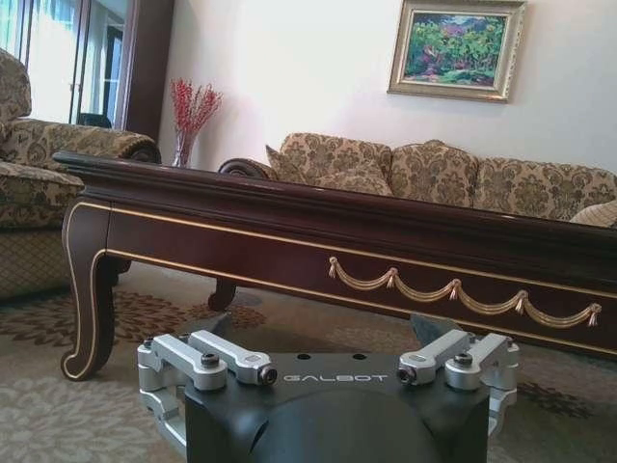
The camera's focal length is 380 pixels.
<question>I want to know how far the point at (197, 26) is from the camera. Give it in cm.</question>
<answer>About 300.1 cm.</answer>
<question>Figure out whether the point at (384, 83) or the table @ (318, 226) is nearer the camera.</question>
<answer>The nearer one is the table @ (318, 226).</answer>
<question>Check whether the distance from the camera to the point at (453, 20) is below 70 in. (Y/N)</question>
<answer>N</answer>
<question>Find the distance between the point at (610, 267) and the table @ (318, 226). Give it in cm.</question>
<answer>Around 48.2 cm.</answer>
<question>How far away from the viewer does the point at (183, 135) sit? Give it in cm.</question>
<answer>It's roughly 286.5 cm from the lens.</answer>
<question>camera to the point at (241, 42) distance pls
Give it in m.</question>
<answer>Roughly 2.921 m from the viewpoint.</answer>
